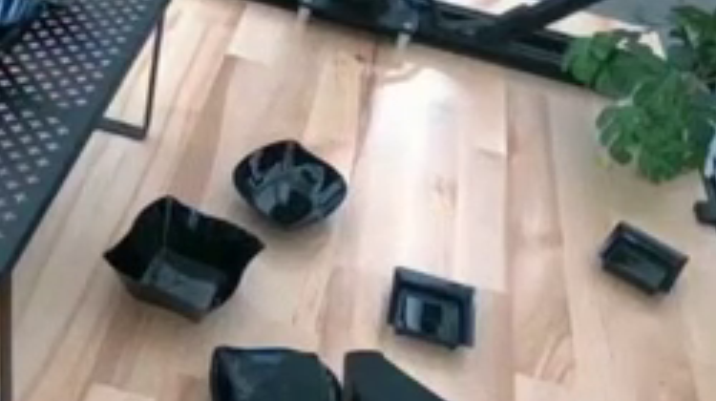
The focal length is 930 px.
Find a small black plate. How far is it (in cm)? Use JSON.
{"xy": [433, 302], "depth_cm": 67.3}
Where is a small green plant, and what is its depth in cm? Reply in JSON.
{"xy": [668, 90], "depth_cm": 80.8}
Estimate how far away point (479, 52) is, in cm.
96.6
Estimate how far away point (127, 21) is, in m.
0.629
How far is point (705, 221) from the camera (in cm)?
82.7
